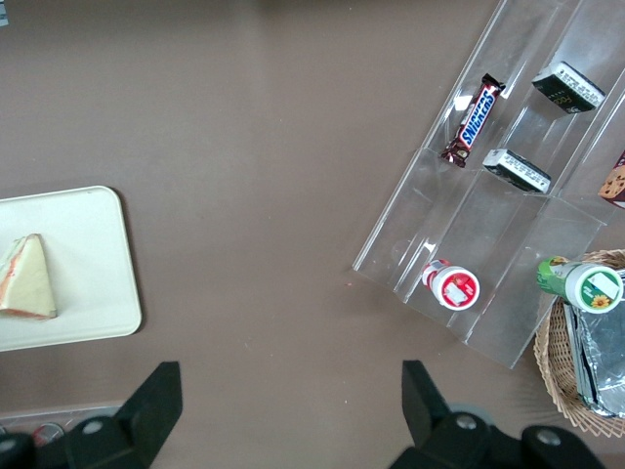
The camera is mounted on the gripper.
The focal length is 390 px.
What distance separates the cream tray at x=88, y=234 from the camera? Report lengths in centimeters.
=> 62.7
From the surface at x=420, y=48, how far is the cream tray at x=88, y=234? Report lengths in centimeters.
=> 59.9
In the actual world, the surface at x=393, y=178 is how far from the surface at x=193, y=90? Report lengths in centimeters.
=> 33.9
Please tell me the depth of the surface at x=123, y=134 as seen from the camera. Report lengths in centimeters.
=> 61.2
